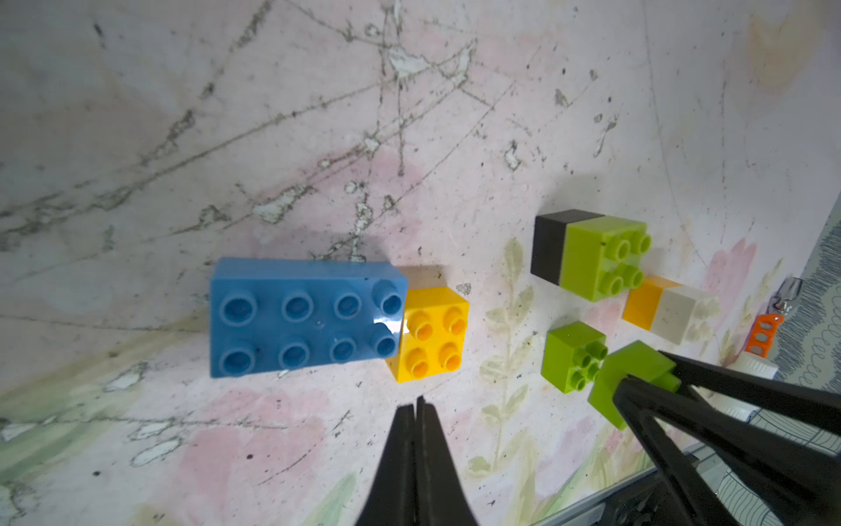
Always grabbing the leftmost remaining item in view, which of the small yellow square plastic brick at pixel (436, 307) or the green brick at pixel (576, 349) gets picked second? The green brick.
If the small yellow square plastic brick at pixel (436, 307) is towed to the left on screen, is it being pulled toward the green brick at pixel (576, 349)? No.
